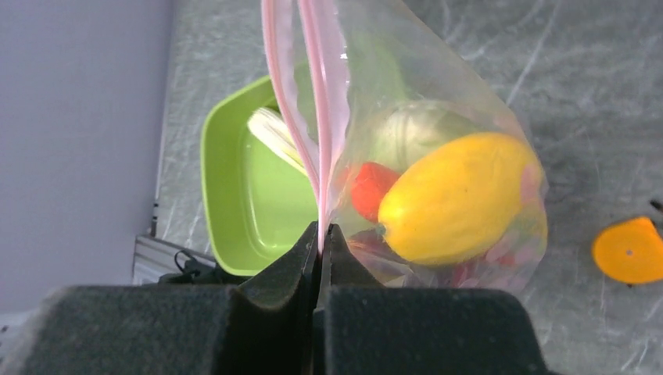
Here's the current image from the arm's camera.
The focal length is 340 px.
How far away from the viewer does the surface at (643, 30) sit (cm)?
33.6cm.
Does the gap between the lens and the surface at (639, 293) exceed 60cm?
Nope.
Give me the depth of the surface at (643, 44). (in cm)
33.5cm.
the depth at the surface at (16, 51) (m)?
0.573m.
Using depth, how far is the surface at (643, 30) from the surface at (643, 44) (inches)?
0.6in.
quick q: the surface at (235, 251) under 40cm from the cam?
Nope.
